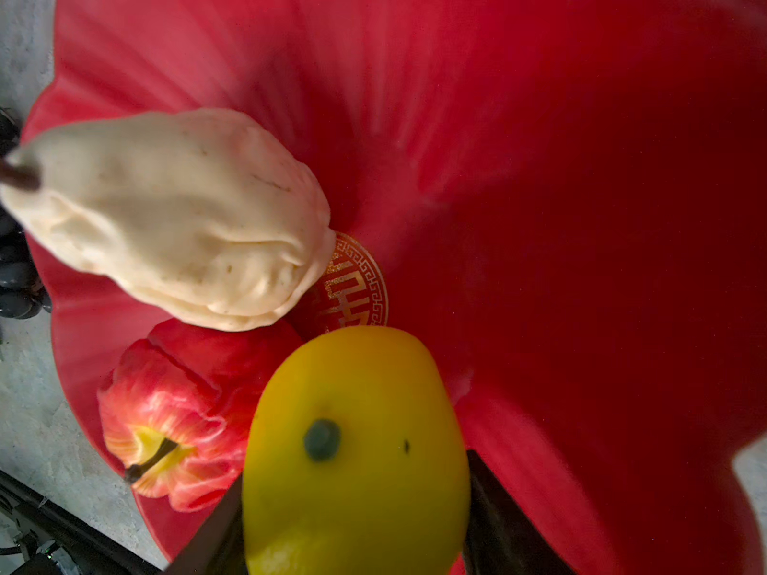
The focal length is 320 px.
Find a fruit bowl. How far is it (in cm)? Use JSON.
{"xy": [630, 172], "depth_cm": 6.9}
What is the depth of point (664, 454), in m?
0.073
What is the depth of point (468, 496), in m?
0.072
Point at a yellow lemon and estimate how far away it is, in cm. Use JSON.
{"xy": [355, 476], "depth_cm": 6.3}
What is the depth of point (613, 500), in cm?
8.4
